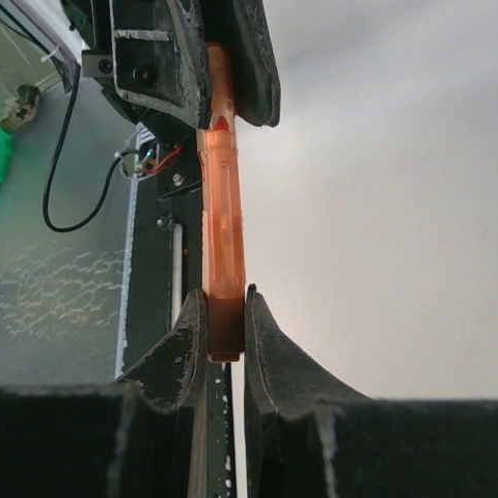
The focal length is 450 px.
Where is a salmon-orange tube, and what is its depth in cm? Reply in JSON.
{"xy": [216, 139], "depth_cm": 13.4}
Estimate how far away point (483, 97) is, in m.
0.401
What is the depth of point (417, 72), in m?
0.449
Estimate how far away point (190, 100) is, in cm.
13.4
